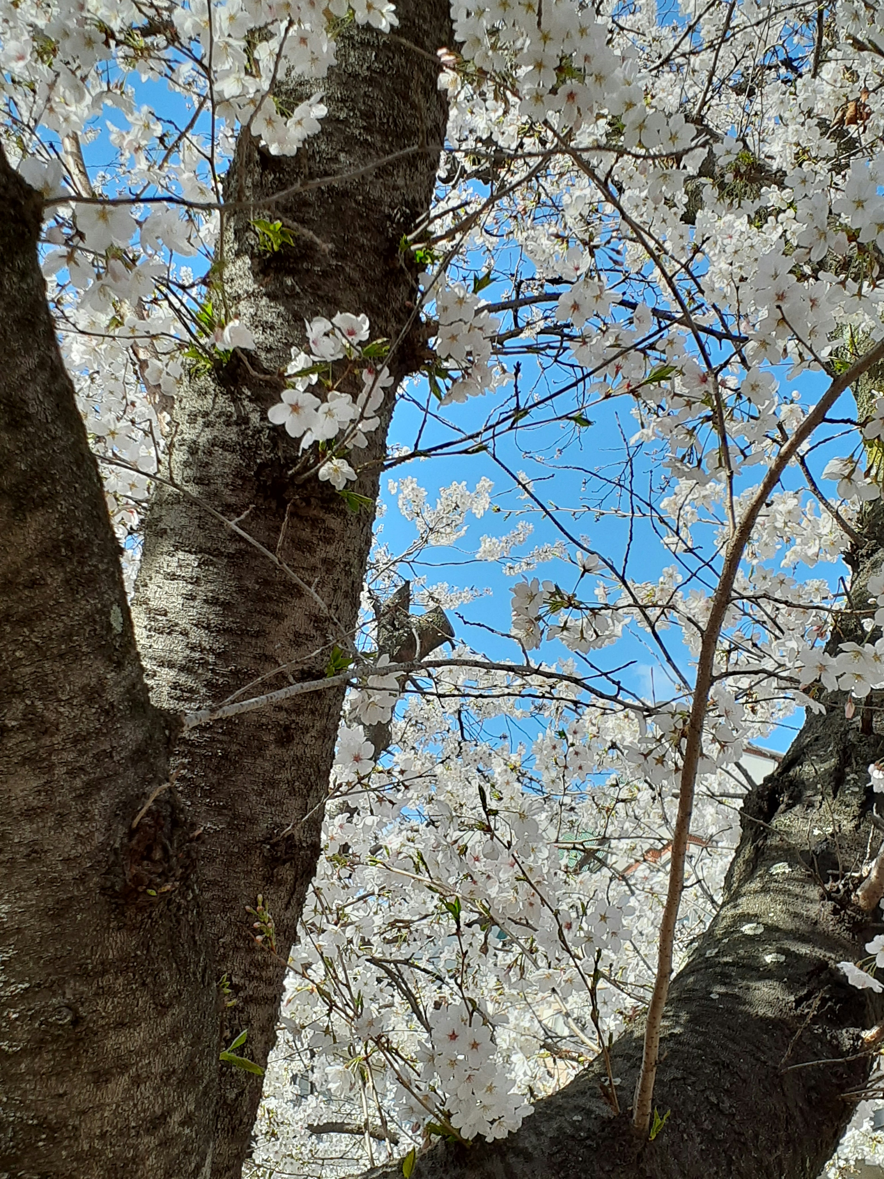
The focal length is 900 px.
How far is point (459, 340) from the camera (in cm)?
69.2
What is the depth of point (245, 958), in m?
0.528
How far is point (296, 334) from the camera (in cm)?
63.7
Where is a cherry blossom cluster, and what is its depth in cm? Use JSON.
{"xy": [336, 401], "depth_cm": 58.2}
